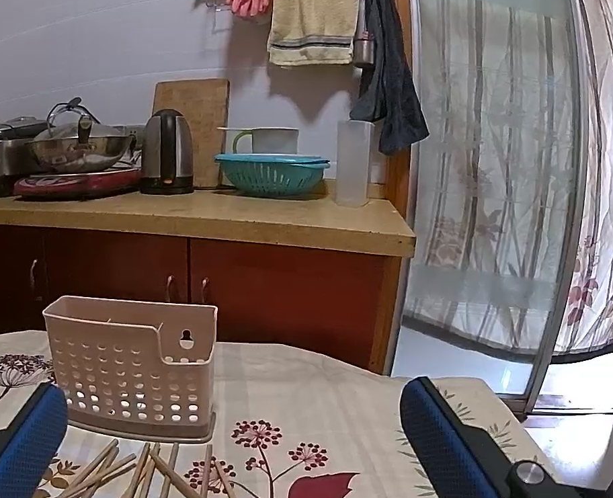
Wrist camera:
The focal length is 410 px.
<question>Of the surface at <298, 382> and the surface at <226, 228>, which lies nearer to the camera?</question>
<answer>the surface at <298, 382></answer>
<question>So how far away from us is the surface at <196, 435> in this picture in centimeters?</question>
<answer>41.4 centimetres</answer>
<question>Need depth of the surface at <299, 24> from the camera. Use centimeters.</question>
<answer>108.9 centimetres</answer>
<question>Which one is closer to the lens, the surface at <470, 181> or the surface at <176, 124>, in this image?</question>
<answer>the surface at <176, 124></answer>
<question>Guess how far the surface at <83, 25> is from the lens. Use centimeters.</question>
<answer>121.9 centimetres</answer>
